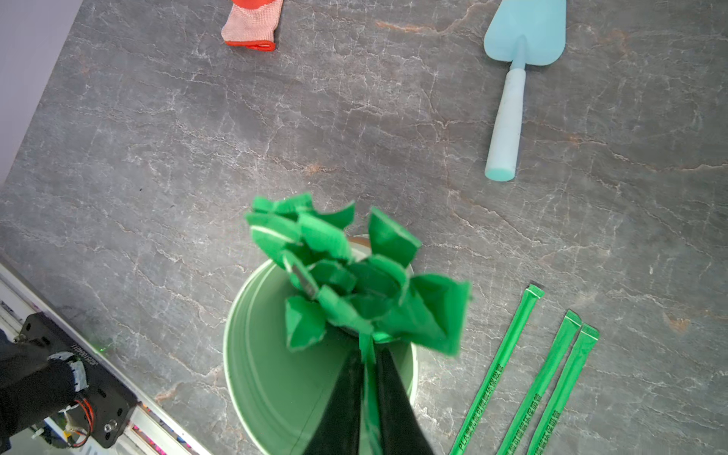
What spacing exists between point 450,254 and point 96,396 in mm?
475

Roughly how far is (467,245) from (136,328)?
423 millimetres

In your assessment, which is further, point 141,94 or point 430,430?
point 141,94

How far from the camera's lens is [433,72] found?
0.273 metres

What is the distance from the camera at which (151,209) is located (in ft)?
1.083

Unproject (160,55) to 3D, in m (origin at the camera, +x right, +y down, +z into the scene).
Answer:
(-0.268, -0.201, 0.332)

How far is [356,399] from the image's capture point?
0.073m

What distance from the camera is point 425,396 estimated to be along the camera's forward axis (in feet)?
0.878

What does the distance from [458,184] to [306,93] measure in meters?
0.197

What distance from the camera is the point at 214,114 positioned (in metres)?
0.316

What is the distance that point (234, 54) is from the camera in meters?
0.314

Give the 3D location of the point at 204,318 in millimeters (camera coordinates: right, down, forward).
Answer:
(-199, 112, 314)

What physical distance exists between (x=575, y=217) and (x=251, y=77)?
1.256 feet

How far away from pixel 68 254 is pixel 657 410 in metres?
0.700

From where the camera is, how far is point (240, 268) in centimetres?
30.7

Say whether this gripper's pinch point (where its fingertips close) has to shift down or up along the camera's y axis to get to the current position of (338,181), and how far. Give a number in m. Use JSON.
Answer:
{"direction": "up", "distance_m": 0.093}

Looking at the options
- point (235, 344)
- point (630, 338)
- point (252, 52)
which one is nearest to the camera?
point (235, 344)

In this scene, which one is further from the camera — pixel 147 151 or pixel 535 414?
pixel 147 151

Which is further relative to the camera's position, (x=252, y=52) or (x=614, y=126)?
(x=252, y=52)

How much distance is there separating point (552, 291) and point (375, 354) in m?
0.246

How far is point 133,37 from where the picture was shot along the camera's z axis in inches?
13.38

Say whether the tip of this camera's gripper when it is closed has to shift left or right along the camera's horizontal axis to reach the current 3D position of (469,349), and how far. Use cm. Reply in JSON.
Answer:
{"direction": "right", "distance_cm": 10.5}

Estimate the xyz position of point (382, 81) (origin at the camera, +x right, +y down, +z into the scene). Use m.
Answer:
(0.019, -0.144, 0.282)

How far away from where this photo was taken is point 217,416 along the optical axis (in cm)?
30.9

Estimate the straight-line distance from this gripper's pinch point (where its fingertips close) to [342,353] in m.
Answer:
0.134

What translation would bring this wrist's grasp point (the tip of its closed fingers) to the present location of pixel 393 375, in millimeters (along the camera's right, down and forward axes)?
(7, -9, -21)

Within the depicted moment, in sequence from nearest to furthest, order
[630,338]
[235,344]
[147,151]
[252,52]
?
[235,344] → [630,338] → [252,52] → [147,151]
